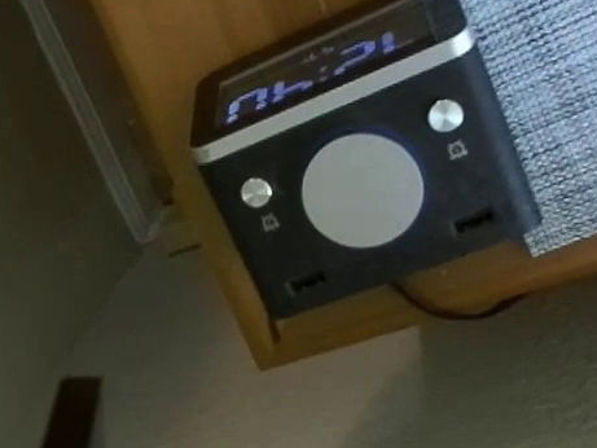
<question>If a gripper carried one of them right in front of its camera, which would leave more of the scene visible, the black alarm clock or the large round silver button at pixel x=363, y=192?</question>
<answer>The large round silver button.</answer>
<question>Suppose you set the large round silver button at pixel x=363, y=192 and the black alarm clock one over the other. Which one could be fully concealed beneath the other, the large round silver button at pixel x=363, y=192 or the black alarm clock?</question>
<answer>The large round silver button.</answer>
